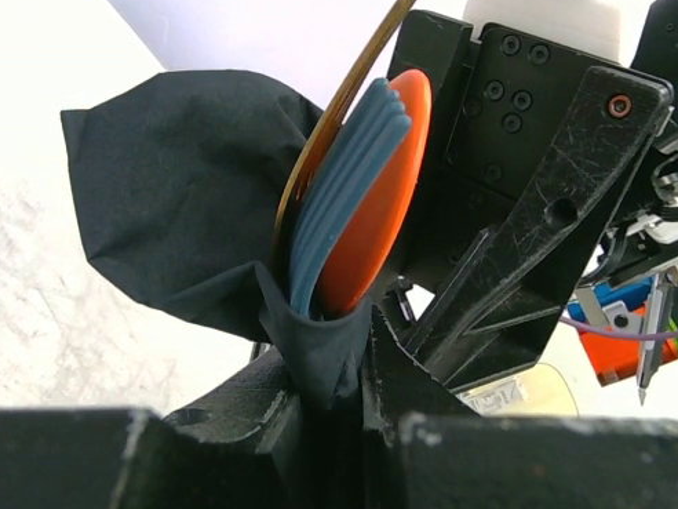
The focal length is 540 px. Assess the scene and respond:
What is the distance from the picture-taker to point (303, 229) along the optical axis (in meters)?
0.09

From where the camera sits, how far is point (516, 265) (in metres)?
0.15

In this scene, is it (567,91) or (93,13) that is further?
(93,13)

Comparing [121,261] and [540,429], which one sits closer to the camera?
[540,429]

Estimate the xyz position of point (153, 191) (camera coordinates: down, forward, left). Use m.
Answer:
(-0.011, 0.097, 0.033)

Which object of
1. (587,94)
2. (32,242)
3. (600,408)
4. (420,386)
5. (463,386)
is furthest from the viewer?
(600,408)

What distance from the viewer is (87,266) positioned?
1.335 ft

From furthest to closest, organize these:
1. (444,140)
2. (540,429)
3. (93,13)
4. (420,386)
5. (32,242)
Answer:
1. (93,13)
2. (32,242)
3. (444,140)
4. (420,386)
5. (540,429)

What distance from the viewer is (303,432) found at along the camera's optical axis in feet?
0.22

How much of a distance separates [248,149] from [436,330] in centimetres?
7.4

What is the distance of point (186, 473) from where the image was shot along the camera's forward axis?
0.04 metres

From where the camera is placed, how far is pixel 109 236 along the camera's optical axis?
0.309 ft

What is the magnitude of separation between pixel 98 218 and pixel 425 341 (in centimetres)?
8.9

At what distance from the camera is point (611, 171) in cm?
14.4

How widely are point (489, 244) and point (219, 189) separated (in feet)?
0.27

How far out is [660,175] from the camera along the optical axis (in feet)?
0.88

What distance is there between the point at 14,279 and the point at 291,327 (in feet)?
1.08

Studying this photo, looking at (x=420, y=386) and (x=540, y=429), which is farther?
(x=420, y=386)

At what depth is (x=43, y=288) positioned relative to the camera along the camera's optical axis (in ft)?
1.20

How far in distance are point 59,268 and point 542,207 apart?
1.132ft

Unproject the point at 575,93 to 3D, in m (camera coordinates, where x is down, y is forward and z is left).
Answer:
(-0.049, 0.159, -0.071)

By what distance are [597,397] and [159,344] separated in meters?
2.51

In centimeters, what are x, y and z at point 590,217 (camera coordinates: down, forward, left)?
(-1.1, 16.2, -7.7)
